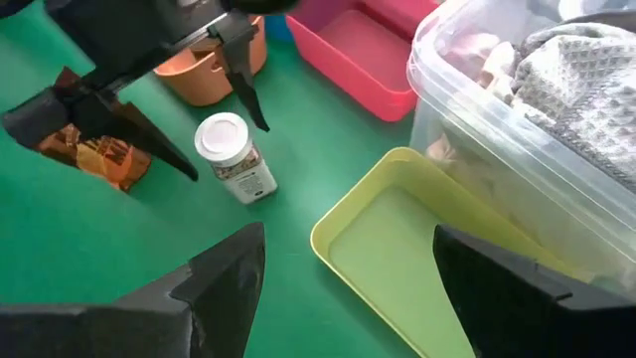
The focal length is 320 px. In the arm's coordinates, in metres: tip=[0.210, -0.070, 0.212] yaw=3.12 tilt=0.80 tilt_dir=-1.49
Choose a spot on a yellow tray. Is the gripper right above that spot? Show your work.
Yellow tray: pixel (398, 248)
Where the gripper would land: (356, 298)
Error right in the image ≈ 0.044 m
Error up in the image ≈ 0.047 m
Image right, in the arm's axes = (cos(yaw), sin(yaw)) = (cos(3.12), sin(3.12)) = (-1.000, 0.022)
Image up, in the arm's axes = (-sin(yaw), cos(yaw)) = (-0.022, -1.000)
Move = error right × image right + error up × image up = 0.044 × (-1.000, 0.022) + 0.047 × (-0.022, -1.000) = (-0.045, -0.046) m
New position = tip + move = (0.210, -0.070) + (-0.045, -0.046) = (0.165, -0.116) m
Distance to move = √((-0.045)² + (-0.046)²) = 0.064 m
Lined up (within 0.02 m)? 0.064 ≥ 0.02, so no
